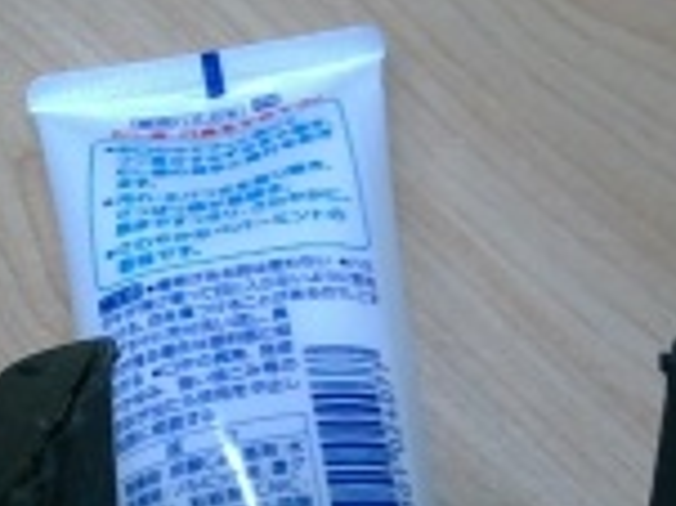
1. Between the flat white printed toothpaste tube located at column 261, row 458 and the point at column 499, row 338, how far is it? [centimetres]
5.3 centimetres
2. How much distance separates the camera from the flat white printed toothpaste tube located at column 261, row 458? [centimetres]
11.9 centimetres
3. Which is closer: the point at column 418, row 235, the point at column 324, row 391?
The point at column 324, row 391
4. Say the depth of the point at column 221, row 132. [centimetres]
15.6 centimetres
